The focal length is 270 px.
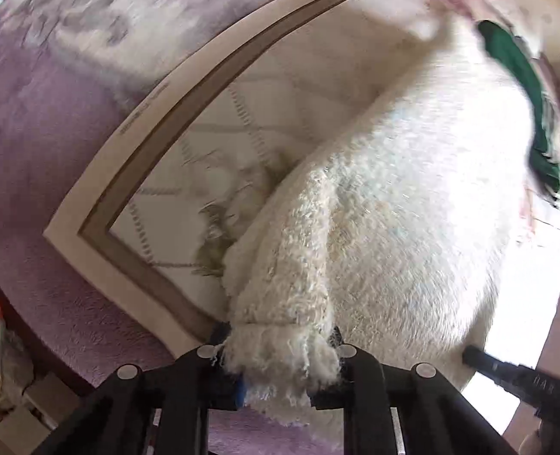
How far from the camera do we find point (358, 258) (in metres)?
0.129

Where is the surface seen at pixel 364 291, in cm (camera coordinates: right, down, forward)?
(4.3, 3.2, 12.7)

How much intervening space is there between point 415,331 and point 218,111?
7.08 inches

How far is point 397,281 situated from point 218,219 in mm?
105

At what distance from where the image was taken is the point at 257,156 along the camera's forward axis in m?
0.160

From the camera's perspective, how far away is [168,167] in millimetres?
151

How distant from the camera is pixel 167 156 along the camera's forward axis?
15.2cm

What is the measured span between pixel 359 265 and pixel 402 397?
7.3 centimetres

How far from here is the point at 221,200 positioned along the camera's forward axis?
153 mm

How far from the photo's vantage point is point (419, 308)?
0.127 meters

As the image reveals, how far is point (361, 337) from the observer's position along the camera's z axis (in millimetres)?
124

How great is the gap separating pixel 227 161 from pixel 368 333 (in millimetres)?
128

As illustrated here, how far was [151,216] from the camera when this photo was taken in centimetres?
14.6

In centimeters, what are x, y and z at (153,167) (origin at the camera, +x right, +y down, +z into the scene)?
(-7.9, -3.8, 15.0)

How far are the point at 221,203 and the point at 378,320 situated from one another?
0.109 metres

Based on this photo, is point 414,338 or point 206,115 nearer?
point 414,338

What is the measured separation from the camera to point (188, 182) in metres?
0.152

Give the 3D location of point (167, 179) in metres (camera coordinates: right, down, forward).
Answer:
(-0.069, -0.030, 0.150)

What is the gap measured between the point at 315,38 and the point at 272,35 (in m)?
0.037
